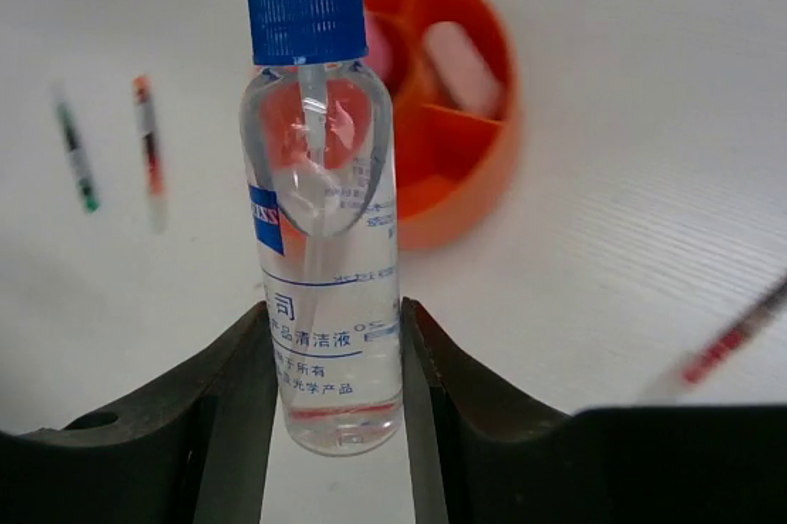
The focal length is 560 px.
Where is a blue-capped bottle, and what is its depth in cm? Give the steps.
Pixel: (324, 215)
Edge pixels: (249, 178), (393, 173)
Apparent span = sqrt((393 - 249)^2 + (178 - 173)^2) = 144 px
Physical span ≈ 3.0 cm
Distance from the camera = focal length * physical span / apparent span = 560 * 3.0 / 144 = 11.7 cm
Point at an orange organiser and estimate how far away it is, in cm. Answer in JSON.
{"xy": [479, 200], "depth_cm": 29.0}
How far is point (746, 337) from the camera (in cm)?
29.0
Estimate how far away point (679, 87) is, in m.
0.33
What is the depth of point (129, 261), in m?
0.45
